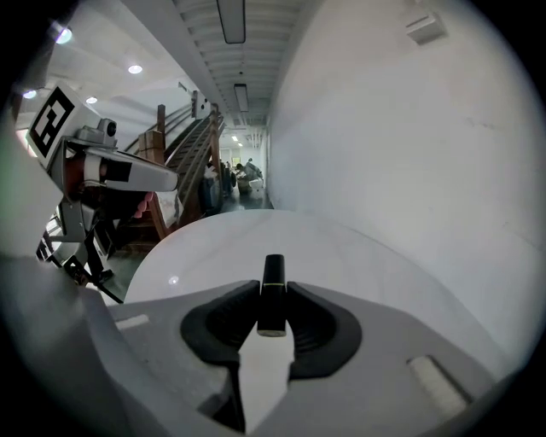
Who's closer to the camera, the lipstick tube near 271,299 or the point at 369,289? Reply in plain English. When the lipstick tube near 271,299 and the point at 369,289 are compared by distance to the camera, the closer is the lipstick tube near 271,299.
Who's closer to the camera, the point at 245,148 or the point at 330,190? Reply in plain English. When the point at 245,148 and the point at 330,190 are compared by distance to the camera, the closer is the point at 330,190.
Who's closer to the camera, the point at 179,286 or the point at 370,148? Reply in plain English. When the point at 179,286 and the point at 370,148 are compared by distance to the camera, the closer is the point at 179,286.
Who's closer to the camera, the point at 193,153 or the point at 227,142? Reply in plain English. When the point at 193,153 and the point at 227,142 are compared by distance to the camera, the closer is the point at 193,153.
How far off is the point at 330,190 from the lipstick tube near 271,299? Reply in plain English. distance from the lipstick tube near 271,299 to the point at 330,190 is roughly 58.4 centimeters
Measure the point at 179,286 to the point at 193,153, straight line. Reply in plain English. In the real scene, the point at 179,286 and the point at 193,153 are separated by 221.3 centimeters, point to point.
